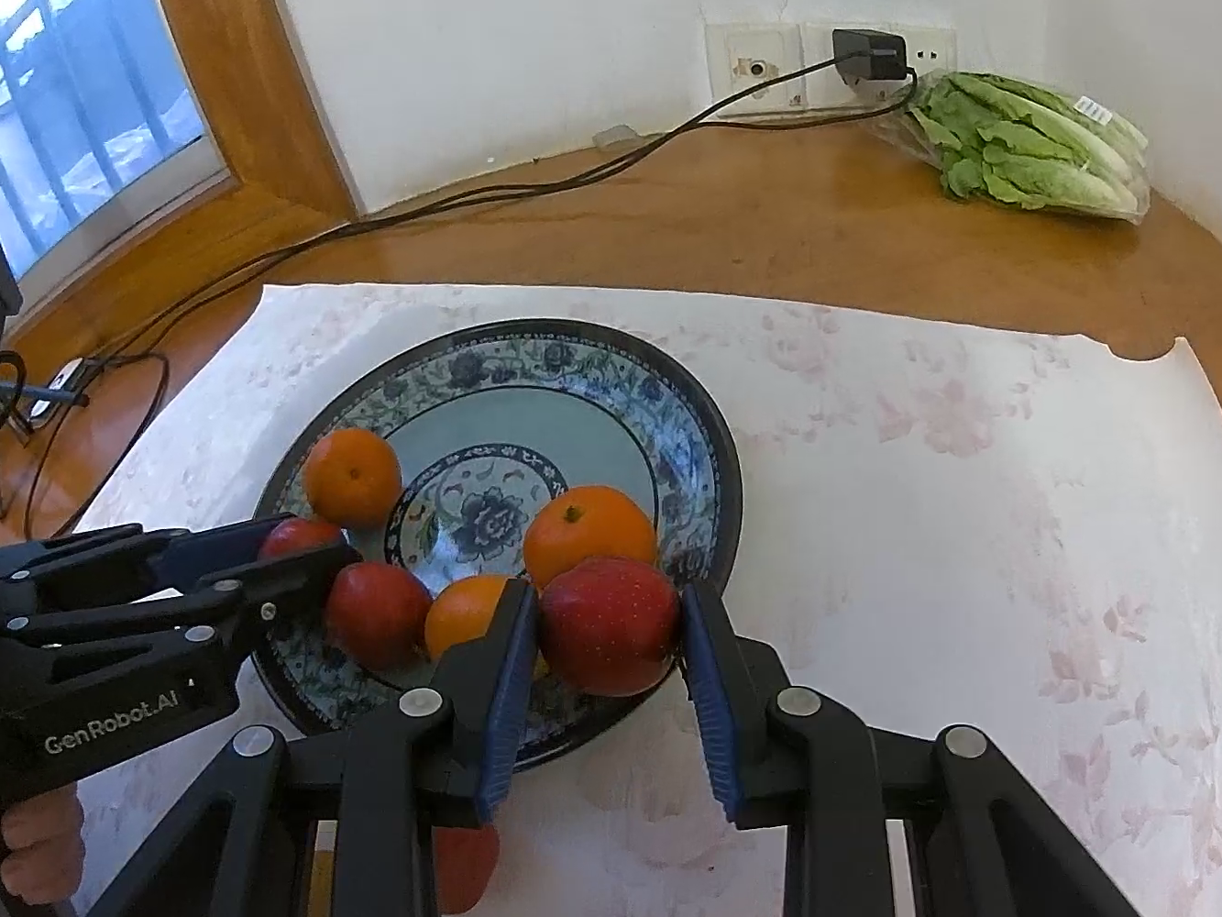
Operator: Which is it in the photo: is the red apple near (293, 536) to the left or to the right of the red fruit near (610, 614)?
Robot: Left
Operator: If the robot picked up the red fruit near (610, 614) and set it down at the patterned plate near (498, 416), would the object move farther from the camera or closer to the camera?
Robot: Farther
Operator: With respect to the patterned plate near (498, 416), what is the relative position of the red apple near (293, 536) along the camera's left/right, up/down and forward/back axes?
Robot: 0.054 m to the left / 0.040 m down / 0.062 m back
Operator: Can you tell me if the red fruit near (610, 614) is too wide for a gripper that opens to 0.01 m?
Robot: Yes
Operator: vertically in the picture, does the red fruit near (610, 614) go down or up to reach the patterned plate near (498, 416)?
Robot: Up
